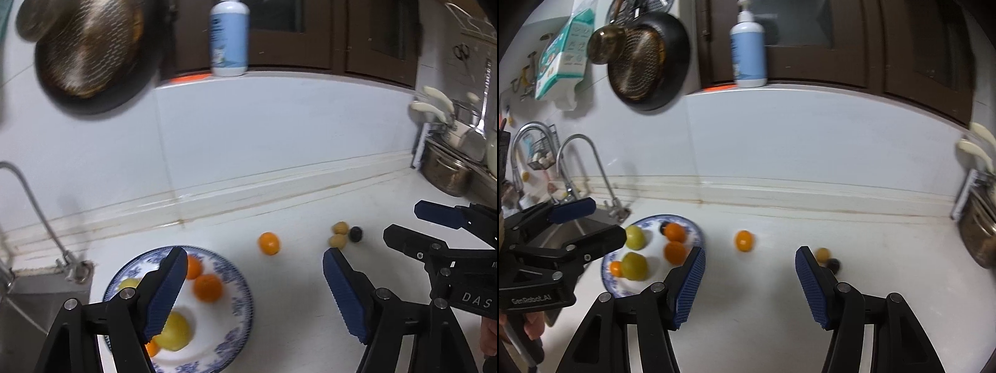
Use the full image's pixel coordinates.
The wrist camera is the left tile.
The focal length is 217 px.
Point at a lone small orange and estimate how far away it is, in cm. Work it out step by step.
Pixel: (268, 243)
Edge pixels: (264, 232), (274, 254)
Size in the image = √((274 - 264)² + (254 - 232)²) = 24 px
Actual size ≈ 3.8 cm
Distance = focal length · actual size / size in the image = 217 · 3.8 / 24 = 34.4 cm
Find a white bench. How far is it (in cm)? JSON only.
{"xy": [293, 324], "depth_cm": 23.5}
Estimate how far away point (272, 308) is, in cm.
25.6
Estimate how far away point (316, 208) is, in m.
0.430
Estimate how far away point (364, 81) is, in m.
0.419
